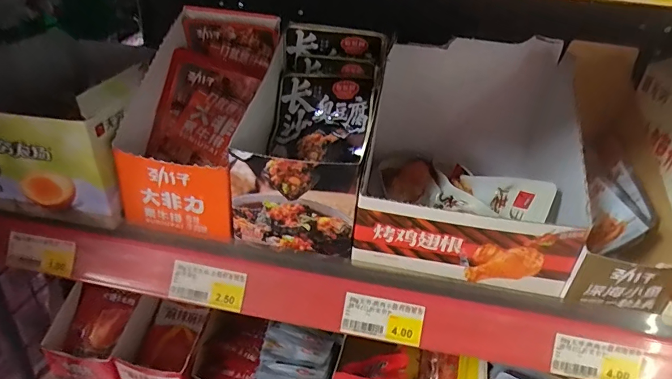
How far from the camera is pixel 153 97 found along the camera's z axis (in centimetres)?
37.7

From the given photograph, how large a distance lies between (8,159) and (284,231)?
215 mm

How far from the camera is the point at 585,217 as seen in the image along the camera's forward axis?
30.7 cm

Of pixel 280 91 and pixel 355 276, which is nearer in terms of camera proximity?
pixel 355 276

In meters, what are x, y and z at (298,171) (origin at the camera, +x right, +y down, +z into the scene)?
(-0.026, -0.013, 0.302)

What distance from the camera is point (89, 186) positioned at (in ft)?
1.094

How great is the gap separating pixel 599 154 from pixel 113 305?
55.0 cm

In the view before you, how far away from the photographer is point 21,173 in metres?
0.332

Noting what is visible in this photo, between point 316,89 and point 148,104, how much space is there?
0.478 ft

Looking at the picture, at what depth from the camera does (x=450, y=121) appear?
0.437 meters

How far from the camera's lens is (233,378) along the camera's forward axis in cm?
48.7

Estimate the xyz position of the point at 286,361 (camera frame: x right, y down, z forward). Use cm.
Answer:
(-5.2, 18.2, 45.6)

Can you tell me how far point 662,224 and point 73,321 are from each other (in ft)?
1.920

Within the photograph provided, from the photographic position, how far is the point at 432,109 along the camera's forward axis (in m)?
0.433

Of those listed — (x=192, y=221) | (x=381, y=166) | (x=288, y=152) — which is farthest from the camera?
(x=381, y=166)

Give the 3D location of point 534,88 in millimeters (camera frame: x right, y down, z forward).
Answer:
(191, -97, 415)

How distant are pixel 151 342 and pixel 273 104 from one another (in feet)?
1.057

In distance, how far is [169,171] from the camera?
0.321m

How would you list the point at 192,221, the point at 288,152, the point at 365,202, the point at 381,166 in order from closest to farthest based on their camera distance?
1. the point at 365,202
2. the point at 192,221
3. the point at 288,152
4. the point at 381,166

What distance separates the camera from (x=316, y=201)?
1.034 ft

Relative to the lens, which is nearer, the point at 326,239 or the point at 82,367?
the point at 326,239

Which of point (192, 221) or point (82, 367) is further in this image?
point (82, 367)

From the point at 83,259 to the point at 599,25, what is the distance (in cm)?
55.7
